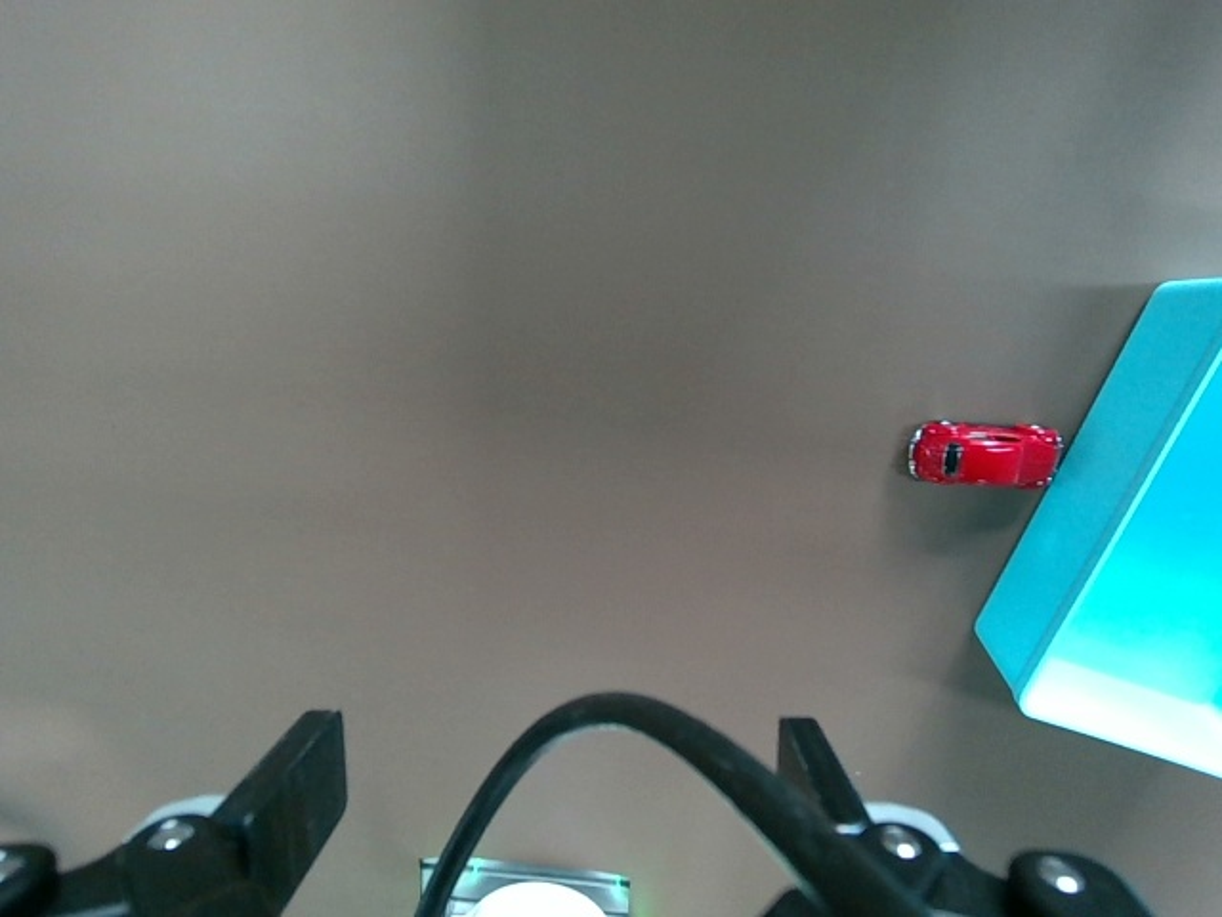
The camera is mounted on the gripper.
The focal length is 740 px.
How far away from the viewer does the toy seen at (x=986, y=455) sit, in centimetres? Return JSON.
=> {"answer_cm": 52.6}
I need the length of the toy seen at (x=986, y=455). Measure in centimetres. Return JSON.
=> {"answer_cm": 10.5}
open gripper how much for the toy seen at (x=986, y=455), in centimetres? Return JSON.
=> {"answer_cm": 4.4}
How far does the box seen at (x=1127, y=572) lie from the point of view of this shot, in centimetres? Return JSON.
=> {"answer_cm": 57.9}
